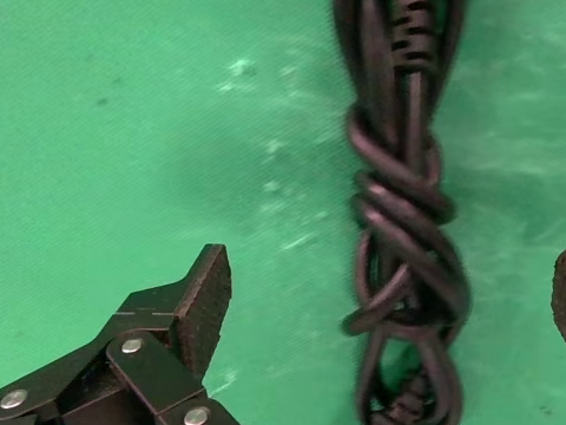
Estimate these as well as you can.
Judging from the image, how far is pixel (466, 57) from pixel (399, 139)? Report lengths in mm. about 43 mm
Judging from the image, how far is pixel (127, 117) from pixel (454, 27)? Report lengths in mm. about 117 mm
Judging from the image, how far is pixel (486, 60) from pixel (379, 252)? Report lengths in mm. about 75 mm
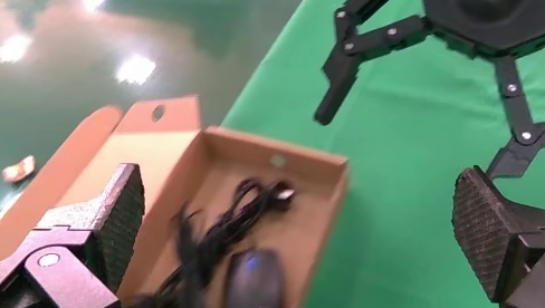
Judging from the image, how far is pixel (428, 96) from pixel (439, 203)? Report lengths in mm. about 160 mm
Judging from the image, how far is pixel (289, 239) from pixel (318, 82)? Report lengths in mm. about 242 mm
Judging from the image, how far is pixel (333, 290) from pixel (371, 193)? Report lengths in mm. about 121 mm
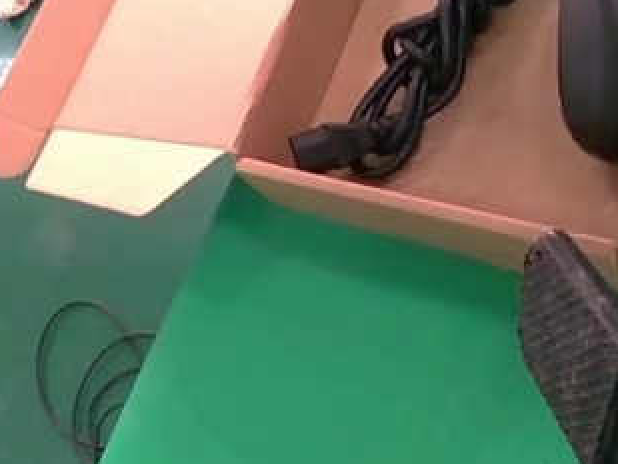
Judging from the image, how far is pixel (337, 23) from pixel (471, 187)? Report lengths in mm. about 120 mm
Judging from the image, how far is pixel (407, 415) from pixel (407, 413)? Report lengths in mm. about 1 mm
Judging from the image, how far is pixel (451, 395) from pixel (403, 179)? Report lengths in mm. about 110 mm
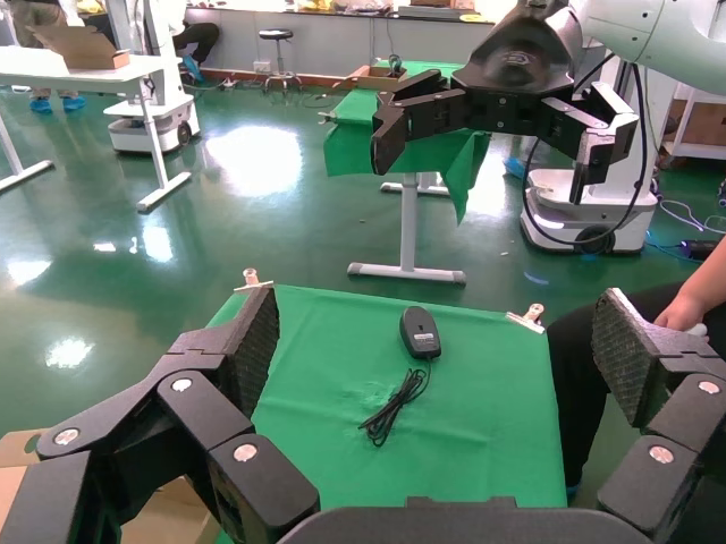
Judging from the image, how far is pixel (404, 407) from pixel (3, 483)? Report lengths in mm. about 508 mm
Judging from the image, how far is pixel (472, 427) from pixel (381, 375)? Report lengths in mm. about 162 mm
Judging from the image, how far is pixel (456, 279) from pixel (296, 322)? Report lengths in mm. about 1463 mm
